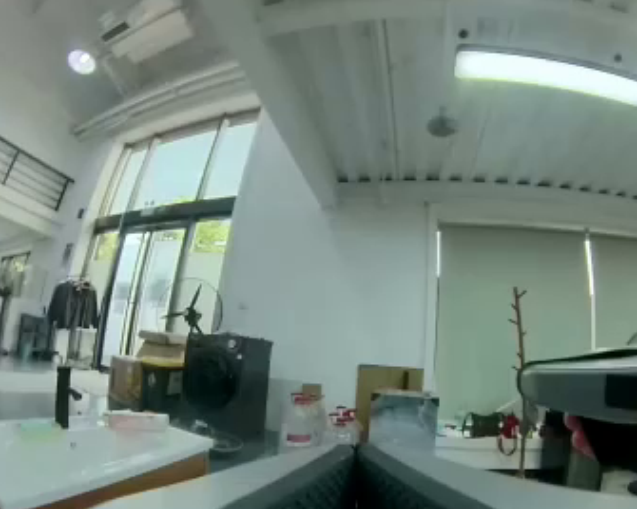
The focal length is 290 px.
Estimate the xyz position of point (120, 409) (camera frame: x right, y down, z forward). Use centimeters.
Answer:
(-213.1, 152.4, 248.6)

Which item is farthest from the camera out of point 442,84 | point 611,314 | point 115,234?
point 115,234

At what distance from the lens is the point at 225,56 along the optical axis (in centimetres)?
485.1

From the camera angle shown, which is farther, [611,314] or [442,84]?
[611,314]

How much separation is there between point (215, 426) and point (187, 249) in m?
2.923

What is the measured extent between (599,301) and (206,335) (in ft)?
13.614

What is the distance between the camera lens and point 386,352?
2704mm

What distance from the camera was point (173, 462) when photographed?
0.656 meters

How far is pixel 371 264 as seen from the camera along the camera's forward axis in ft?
10.038

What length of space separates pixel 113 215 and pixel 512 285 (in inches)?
265.45

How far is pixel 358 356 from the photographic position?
2.774m

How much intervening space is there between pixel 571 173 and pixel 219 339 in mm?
3874

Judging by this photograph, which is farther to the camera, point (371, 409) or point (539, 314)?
point (539, 314)

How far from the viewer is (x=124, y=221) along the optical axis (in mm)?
5037

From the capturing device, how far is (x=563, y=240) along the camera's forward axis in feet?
8.714

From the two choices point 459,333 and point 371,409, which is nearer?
point 371,409

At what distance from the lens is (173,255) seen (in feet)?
14.588

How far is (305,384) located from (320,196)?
6.786 feet

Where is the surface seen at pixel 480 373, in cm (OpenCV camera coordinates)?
(162.1, 116.4, 245.1)

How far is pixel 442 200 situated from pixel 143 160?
5688 mm

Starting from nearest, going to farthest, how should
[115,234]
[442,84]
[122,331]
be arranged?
[442,84], [122,331], [115,234]

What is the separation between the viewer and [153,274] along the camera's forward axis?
14.692 ft

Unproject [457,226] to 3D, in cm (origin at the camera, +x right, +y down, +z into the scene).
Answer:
(153.4, -34.5, 302.6)
